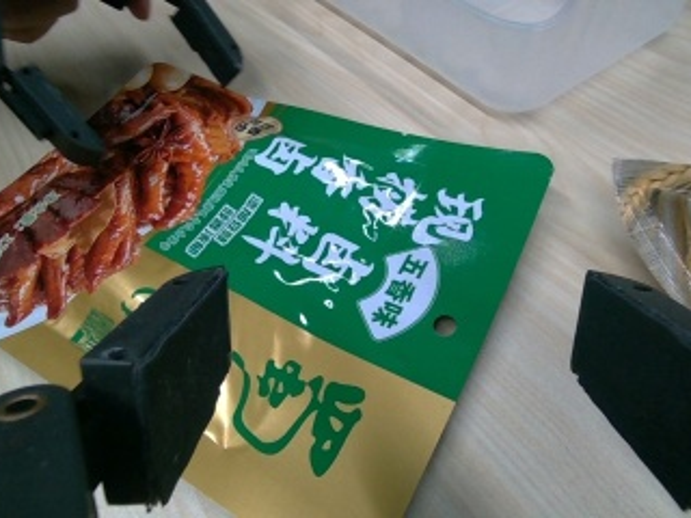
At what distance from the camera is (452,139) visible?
220 mm

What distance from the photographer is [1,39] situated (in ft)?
0.57

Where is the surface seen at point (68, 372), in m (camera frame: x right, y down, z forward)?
(-0.098, 0.040, 0.166)

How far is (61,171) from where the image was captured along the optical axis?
222mm

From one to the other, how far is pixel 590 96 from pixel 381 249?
141 millimetres

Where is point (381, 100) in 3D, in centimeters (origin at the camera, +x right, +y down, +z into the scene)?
(1.9, -8.2, 24.3)

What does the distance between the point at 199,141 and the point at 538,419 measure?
18.1cm

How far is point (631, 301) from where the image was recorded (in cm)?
8.0

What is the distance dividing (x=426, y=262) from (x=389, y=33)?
0.15 metres

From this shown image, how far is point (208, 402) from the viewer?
85 mm

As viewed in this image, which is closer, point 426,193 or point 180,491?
point 180,491

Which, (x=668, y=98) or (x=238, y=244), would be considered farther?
(x=668, y=98)

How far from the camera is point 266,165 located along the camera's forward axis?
205 mm

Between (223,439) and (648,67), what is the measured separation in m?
0.26

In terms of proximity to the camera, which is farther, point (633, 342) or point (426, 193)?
point (426, 193)

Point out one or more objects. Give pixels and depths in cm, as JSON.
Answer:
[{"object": "pouch", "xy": [331, 249], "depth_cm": 18.0}]

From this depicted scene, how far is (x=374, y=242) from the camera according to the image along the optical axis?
180mm

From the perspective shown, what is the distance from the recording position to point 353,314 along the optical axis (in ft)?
0.54
